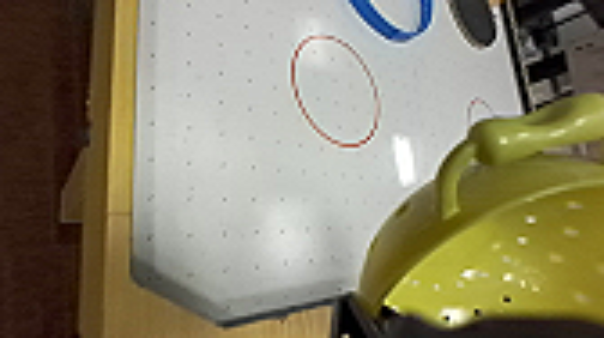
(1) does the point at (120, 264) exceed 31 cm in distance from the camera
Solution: No
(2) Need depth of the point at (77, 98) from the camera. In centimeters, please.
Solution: Estimated at 84.6 cm.
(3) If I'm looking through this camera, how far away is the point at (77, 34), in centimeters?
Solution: It's roughly 87.1 cm from the lens.
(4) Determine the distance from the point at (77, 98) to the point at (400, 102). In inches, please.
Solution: It's about 32.6 in.
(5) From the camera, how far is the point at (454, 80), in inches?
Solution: It's 20.7 in away.
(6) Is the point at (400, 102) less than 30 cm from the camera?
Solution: No
